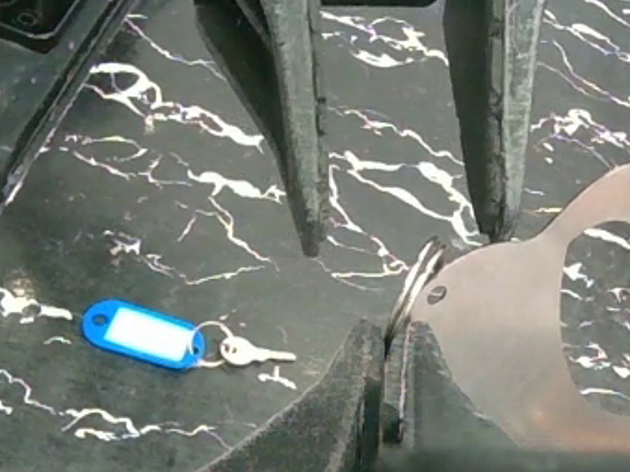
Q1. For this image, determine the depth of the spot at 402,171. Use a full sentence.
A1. The estimated depth of the spot at 402,171 from the camera is 44.2 cm.

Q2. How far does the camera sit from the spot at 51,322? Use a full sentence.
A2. The estimated depth of the spot at 51,322 from the camera is 33.7 cm.

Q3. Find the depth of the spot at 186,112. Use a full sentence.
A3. From where the picture was taken, the spot at 186,112 is about 42.2 cm away.

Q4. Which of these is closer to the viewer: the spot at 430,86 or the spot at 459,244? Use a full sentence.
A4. Of the spot at 430,86 and the spot at 459,244, the shallower in depth is the spot at 459,244.

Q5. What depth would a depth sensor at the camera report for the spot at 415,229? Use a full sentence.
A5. From where the picture was taken, the spot at 415,229 is about 42.1 cm away.

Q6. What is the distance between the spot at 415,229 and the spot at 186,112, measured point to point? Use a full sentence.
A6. From the spot at 415,229 to the spot at 186,112 it is 13.1 cm.

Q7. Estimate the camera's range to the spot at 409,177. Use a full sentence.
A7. The picture puts the spot at 409,177 at a depth of 44.1 cm.

